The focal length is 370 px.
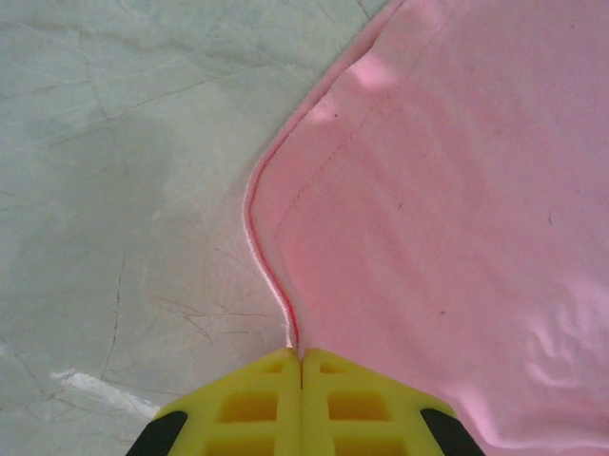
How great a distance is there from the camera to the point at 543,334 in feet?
0.67

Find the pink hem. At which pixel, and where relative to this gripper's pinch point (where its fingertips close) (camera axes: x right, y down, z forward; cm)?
(276, 275), offset (-0.9, -1.9, 3.8)

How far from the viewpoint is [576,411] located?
0.23m

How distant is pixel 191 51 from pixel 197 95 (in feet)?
0.04

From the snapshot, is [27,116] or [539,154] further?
[539,154]

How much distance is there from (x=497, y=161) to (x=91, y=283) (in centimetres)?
16.9

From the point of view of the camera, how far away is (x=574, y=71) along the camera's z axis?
0.18 m

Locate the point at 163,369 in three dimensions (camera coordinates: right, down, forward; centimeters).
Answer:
(-4.4, 4.5, 12.0)

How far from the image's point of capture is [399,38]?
0.14m

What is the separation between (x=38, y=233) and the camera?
99 millimetres

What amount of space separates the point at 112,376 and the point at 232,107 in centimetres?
9.1

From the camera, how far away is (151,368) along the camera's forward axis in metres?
0.12

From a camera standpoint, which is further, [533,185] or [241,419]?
[533,185]

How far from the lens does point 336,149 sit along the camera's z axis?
0.433 feet

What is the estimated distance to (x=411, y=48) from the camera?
14.0 centimetres

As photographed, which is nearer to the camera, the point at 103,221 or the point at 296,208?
the point at 103,221

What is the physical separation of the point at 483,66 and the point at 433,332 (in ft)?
0.38

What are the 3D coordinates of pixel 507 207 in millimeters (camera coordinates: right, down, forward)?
(99, -10, 177)
